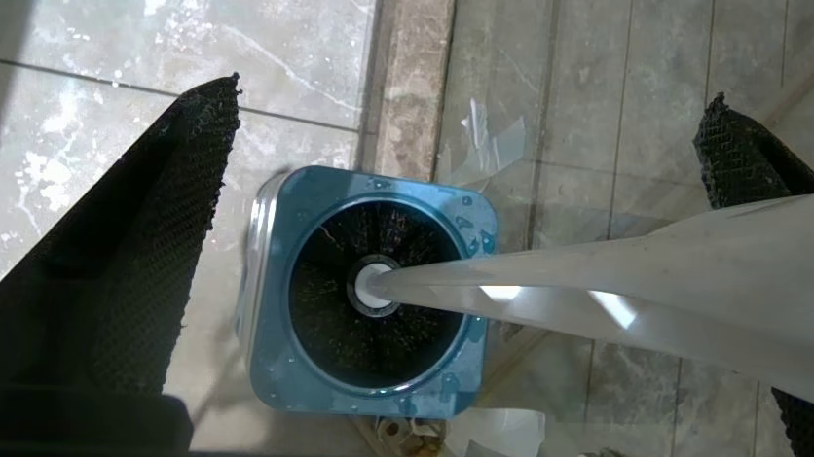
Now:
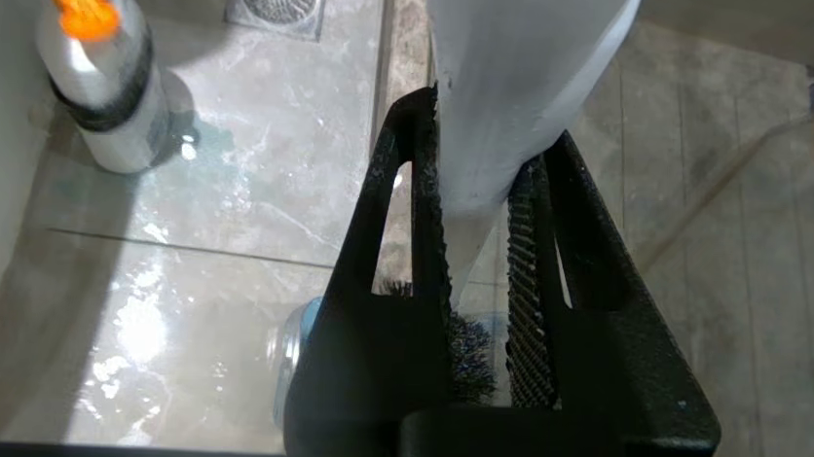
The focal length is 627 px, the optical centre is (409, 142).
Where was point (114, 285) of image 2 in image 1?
[4, 130]
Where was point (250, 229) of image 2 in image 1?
[207, 64]
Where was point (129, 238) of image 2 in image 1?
[27, 63]
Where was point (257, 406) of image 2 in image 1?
[213, 304]
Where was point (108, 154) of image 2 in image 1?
out of view
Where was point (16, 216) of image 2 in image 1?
out of view
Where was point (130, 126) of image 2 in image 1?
out of view
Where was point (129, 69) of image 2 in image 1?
out of view
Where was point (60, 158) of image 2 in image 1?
out of view
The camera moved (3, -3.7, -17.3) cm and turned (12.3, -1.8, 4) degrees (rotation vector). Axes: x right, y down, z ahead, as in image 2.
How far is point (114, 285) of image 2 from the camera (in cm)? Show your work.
In image 1: (4, 130)
Lens distortion: small
With the camera's turn undone = (4, 130) rotated by (-12.3, 1.8, -4) degrees = (27, 293)
Shift in x = 27 − 114 = -87 px
Pixels from centre = 27 − 409 = -382 px
Depth = (focal length × move right − pixels from centre × move ahead) ÷ shift = (627 × 3 − (-382) × (-17.3)) ÷ (-87) = (1881 − 6608.6) ÷ (-87) = -4727.6 ÷ (-87) = 54.3 cm
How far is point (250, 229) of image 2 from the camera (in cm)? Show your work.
In image 1: (207, 64)
Lens distortion: small
With the camera's turn undone = (207, 64) rotated by (-12.3, 1.8, -4) degrees = (229, 213)
Shift in x = 229 − 250 = -21 px
Pixels from centre = 229 − 409 = -180 px
Depth = (focal length × move right − pixels from centre × move ahead) ÷ shift = (627 × 3 − (-180) × (-17.3)) ÷ (-21) = (1881 − 3114) ÷ (-21) = -1233 ÷ (-21) = 58.7 cm
